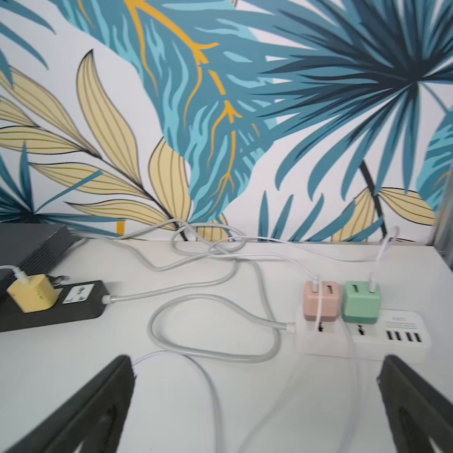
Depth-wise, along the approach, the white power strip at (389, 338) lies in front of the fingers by 0.16 metres.
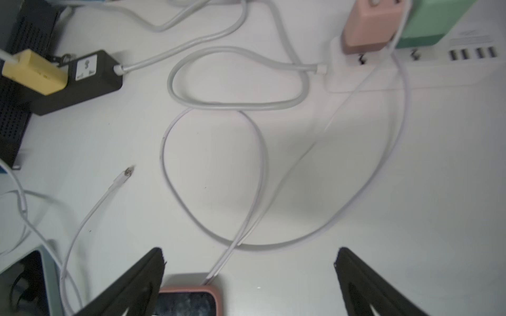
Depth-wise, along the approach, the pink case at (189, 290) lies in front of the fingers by 0.04 metres.
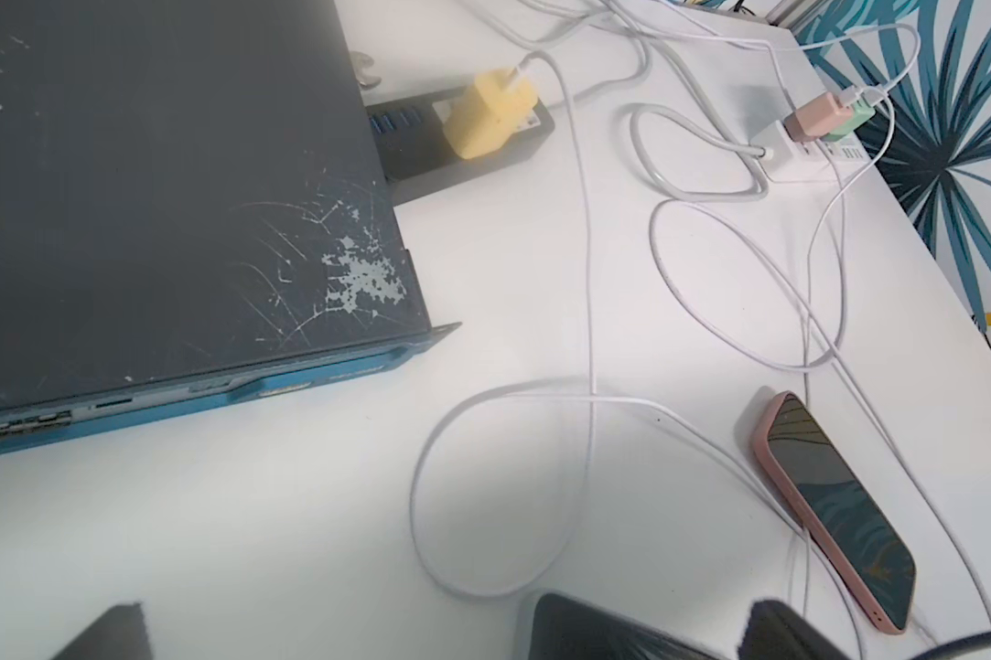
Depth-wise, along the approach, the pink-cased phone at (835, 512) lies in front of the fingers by 0.25 metres.
